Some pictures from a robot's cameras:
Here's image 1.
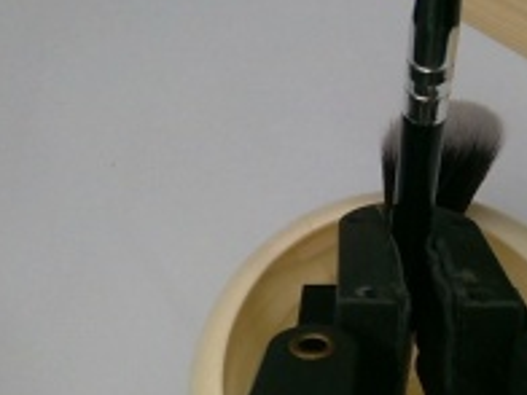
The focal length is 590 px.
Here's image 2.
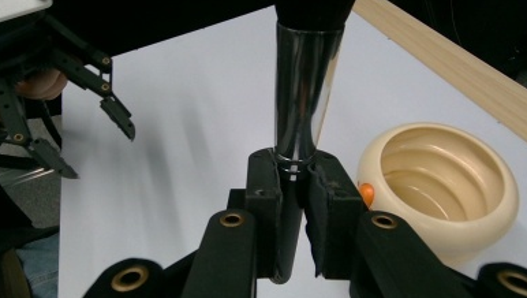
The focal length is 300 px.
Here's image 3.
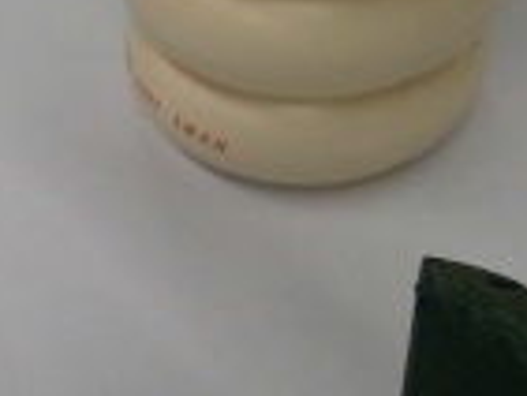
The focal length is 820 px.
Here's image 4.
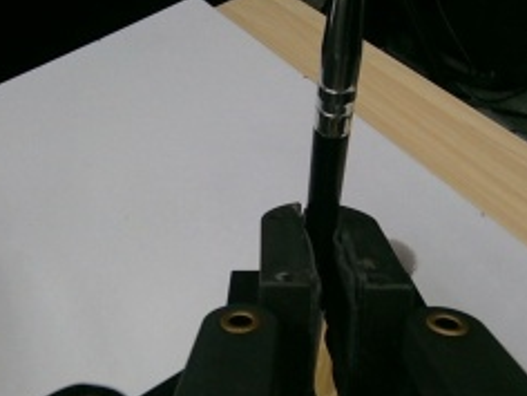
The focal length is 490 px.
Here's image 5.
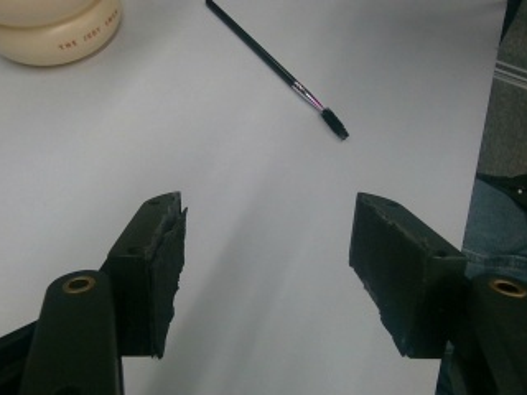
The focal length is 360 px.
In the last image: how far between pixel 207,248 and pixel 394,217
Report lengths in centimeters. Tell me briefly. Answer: Just about 13.5 centimetres.
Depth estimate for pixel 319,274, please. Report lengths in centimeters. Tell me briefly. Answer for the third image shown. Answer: Looks like 21.8 centimetres.
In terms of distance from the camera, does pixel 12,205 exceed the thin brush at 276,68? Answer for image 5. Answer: No.
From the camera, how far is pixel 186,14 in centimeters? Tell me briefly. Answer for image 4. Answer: Close to 52.7 centimetres.
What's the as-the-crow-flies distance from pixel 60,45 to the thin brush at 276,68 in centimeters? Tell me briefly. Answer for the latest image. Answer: Roughly 15.1 centimetres in a straight line.
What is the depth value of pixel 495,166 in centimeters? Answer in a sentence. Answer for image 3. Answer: It's 24.3 centimetres away.
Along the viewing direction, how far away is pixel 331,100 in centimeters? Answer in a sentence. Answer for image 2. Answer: It's about 39.2 centimetres away.
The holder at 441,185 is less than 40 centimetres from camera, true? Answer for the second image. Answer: Yes.
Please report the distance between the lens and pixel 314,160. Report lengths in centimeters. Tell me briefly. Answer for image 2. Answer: About 9.4 centimetres.
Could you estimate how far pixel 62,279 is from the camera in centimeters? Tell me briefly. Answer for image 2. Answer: 29.0 centimetres.
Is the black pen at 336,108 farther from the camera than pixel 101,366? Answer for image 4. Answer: No.
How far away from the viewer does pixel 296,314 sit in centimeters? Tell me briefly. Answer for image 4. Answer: Roughly 7.6 centimetres.
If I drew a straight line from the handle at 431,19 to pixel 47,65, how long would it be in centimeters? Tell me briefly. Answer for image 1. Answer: Best guess: 37.0 centimetres.
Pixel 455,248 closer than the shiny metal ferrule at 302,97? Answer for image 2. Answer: No.
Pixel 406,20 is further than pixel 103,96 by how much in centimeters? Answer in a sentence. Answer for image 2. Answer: Pixel 406,20 is farther by 27.3 centimetres.
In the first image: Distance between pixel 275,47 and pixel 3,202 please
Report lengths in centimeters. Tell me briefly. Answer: About 17.5 centimetres, straight-line.
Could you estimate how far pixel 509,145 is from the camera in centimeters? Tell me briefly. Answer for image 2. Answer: 32.2 centimetres.
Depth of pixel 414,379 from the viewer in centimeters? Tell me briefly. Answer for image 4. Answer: Roughly 6.5 centimetres.
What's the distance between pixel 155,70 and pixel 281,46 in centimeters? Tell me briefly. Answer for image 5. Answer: Just about 9.9 centimetres.
